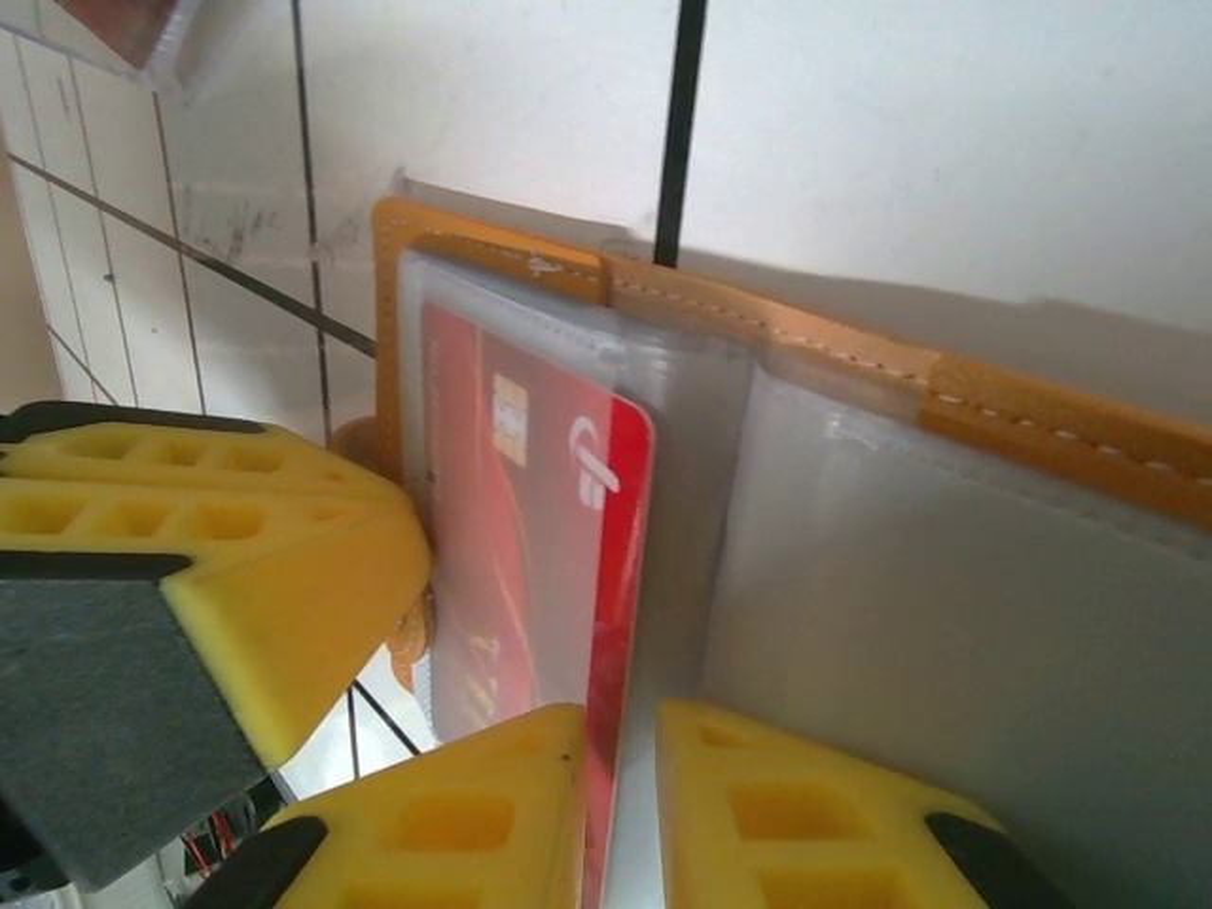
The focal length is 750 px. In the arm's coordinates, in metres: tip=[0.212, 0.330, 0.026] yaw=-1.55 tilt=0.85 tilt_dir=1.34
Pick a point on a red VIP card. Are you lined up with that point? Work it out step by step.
Red VIP card: pixel (540, 455)
Spot straight below the gripper: (621, 738)
Error right in the picture: about -0.012 m
Error up in the picture: about 0.034 m
Picture right, in the arm's axes = (cos(yaw), sin(yaw)) = (cos(-1.55), sin(-1.55)) = (0.021, -1.000)
Picture up, in the arm's axes = (-sin(yaw), cos(yaw)) = (1.000, 0.021)
Move = error right * picture right + error up * picture up = -0.012 * (0.021, -1.000) + 0.034 * (1.000, 0.021) = (0.034, 0.013) m
Target = tip + move = (0.212, 0.330) + (0.034, 0.013) = (0.246, 0.343) m
Length of the move = sqrt(0.034^2 + 0.013^2) = 0.036 m
Lined up (within 0.02 m)? 0.036 >= 0.02, so no
